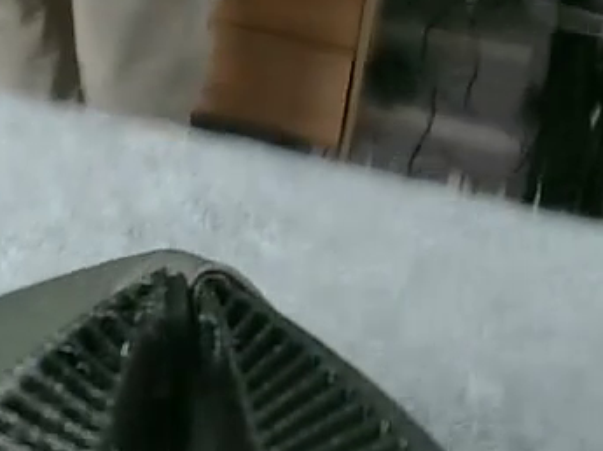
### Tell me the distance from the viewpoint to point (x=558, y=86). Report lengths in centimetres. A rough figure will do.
around 119 cm

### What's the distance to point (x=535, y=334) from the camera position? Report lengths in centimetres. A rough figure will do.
around 39 cm

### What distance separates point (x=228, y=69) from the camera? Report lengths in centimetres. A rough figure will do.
around 105 cm

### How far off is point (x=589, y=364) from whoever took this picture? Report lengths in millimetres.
around 377 mm

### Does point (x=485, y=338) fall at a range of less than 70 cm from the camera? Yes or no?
yes

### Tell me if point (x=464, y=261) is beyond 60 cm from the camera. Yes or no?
no

